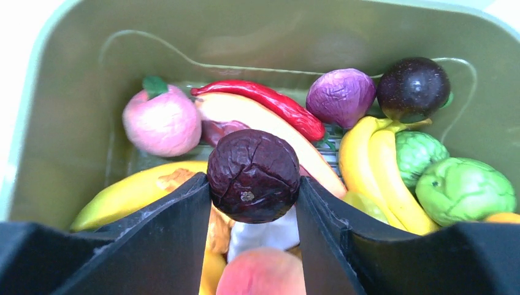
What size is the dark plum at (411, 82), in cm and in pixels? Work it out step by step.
Actual span ≈ 6.2 cm
Edges: (405, 58), (421, 120)
Span in the image = sqrt((421 - 405)^2 + (120 - 58)^2) = 64 px
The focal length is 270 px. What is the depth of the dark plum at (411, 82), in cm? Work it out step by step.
Distance from the camera = focal length * actual span / span in the image = 270 * 6.2 / 64 = 26.2 cm
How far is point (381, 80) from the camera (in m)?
0.28
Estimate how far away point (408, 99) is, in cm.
25.0
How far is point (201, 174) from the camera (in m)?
0.14
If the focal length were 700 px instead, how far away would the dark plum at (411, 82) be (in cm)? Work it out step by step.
Distance from the camera = focal length * actual span / span in the image = 700 * 6.2 / 64 = 67.8 cm
